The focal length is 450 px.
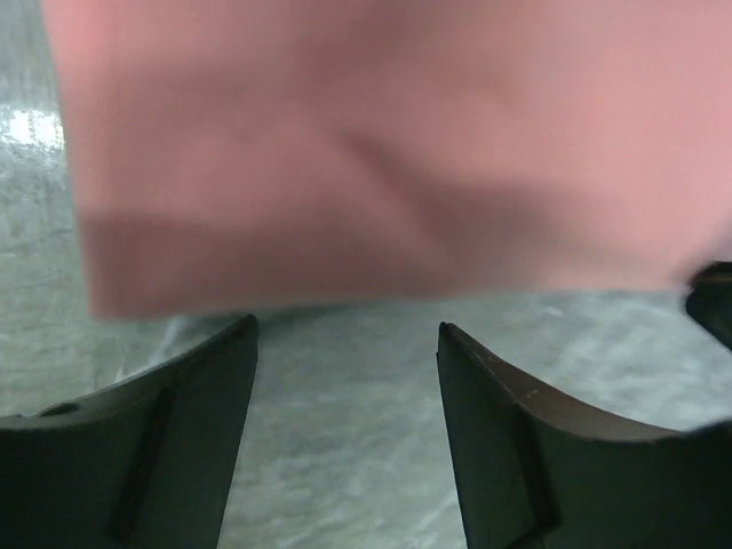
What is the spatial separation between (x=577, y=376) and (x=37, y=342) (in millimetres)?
234

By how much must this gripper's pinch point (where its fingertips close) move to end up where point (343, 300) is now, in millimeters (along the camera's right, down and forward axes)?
(-1, -10, 7)

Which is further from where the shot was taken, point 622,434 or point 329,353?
point 329,353

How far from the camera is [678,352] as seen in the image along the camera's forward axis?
0.823ft

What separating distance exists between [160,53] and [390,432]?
0.177 meters

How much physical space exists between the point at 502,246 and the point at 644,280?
3.57 inches

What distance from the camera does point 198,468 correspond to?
9.8 centimetres

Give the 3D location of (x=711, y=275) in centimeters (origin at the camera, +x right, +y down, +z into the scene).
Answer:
(10.5, -0.1, 13.3)

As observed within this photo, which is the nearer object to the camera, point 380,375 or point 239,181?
point 239,181

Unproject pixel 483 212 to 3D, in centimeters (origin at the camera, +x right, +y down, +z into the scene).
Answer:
(3.8, -2.1, 14.5)

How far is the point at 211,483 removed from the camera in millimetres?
107

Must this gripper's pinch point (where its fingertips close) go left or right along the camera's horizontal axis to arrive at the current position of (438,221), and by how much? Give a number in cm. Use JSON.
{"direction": "right", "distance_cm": 2.9}

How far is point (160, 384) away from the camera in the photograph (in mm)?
89

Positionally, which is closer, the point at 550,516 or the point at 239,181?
the point at 550,516

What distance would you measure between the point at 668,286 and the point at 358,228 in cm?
16.6

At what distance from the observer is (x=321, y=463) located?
209 millimetres

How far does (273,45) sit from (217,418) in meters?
0.090

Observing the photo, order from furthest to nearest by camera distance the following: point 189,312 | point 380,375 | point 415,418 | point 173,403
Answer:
1. point 415,418
2. point 380,375
3. point 189,312
4. point 173,403

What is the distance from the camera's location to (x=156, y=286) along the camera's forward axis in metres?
0.126

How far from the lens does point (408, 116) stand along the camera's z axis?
0.120 m

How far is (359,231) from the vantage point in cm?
13.3

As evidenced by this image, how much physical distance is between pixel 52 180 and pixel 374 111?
3.24 inches

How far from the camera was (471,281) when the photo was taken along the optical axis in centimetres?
16.4

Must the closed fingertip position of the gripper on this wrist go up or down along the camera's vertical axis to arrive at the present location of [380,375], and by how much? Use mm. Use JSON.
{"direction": "down", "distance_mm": 23}

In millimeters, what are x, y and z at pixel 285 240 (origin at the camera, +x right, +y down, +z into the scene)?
(-23, -11, 129)

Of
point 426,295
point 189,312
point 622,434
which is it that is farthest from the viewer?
point 426,295

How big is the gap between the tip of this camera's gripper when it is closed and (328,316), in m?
0.013
